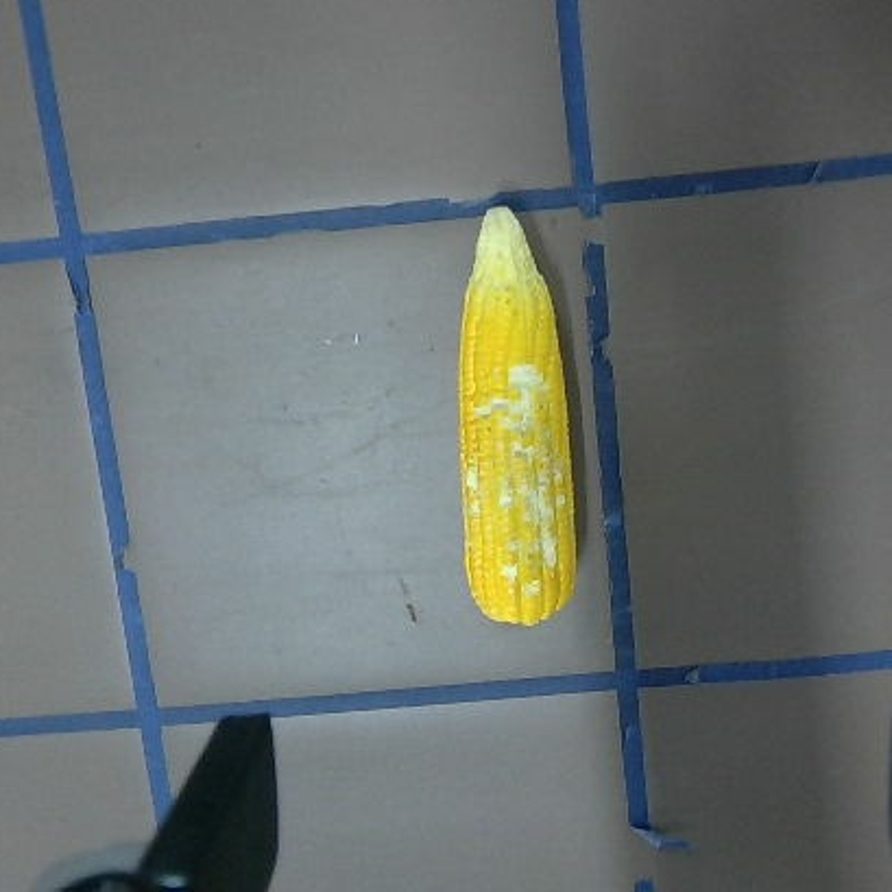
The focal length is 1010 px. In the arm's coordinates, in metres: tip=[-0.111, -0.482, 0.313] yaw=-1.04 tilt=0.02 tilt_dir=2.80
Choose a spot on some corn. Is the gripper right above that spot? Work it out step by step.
Corn: at (517, 465)
Spot straight below the gripper: (541, 429)
Offset right in the image ≈ -0.011 m
Offset up in the image ≈ -0.015 m
Image right, in the arm's axes = (cos(yaw), sin(yaw)) = (cos(-1.04), sin(-1.04)) = (0.506, -0.862)
Image up, in the arm's axes = (-sin(yaw), cos(yaw)) = (0.862, 0.506)
Move = offset right * image right + offset up * image up = -0.011 * (0.506, -0.862) + (-0.015) * (0.862, 0.506) = (-0.018, 0.002) m
New position = tip + move = (-0.111, -0.482) + (-0.018, 0.002) = (-0.129, -0.480) m
Length of the move = sqrt((-0.018)^2 + 0.002^2) = 0.018 m
Lined up (within 0.02 m)? 0.018 < 0.02, so yes
